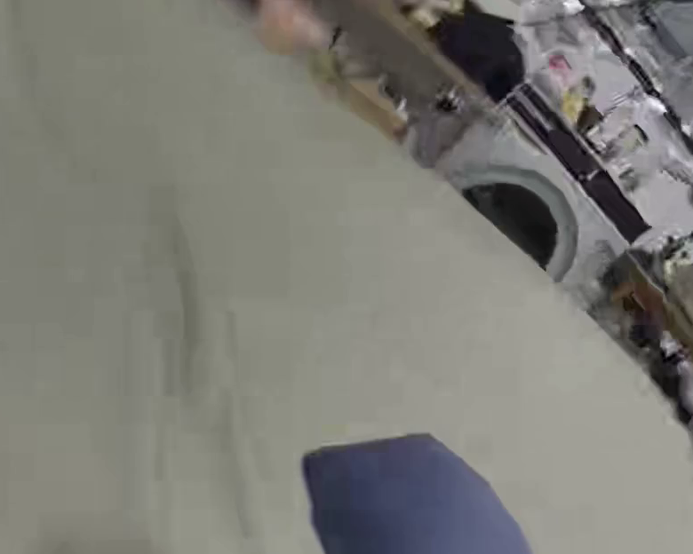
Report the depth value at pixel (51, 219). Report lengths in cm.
About 29.3 centimeters.
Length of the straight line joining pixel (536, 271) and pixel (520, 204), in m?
About 0.337 meters.
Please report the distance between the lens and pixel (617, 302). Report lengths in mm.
About 1455 millimeters.
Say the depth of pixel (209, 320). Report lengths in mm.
About 325 millimeters.
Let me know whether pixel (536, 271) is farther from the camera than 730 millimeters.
Yes.
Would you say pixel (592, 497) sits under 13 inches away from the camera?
No.
